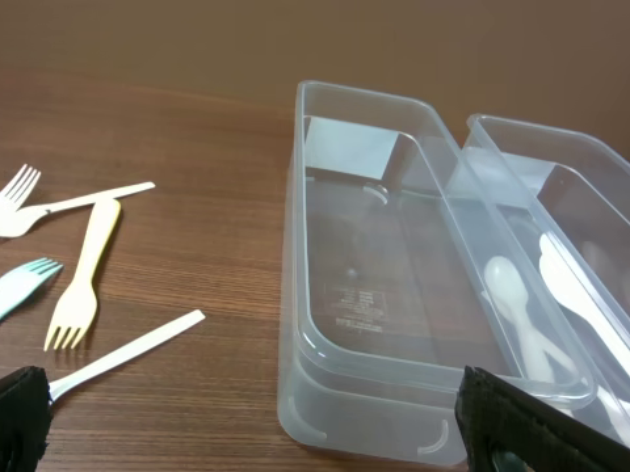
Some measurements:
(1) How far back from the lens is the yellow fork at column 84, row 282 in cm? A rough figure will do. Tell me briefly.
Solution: Approximately 30 cm.
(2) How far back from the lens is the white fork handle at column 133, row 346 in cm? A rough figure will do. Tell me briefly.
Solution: Approximately 27 cm.
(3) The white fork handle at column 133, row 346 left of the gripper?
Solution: yes
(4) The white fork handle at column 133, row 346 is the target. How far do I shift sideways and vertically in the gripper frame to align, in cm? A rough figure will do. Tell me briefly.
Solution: Move the gripper 8 cm left and 11 cm down.
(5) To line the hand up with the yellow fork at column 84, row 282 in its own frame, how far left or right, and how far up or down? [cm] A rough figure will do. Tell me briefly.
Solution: You'd move 12 cm left and 9 cm down.
